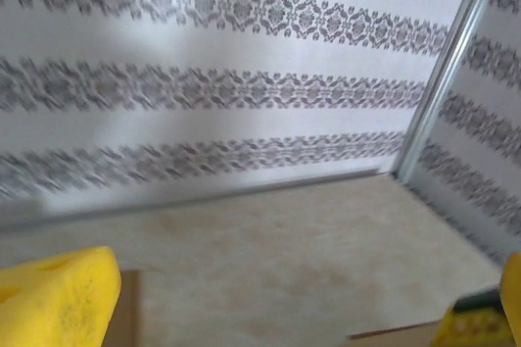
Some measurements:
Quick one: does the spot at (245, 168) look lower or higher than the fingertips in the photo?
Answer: higher
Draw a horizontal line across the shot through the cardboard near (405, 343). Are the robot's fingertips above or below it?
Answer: above
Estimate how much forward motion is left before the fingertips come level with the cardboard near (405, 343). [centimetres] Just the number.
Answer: 12.7
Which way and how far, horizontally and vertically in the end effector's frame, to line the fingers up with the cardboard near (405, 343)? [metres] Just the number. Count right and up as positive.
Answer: +0.076, -0.211
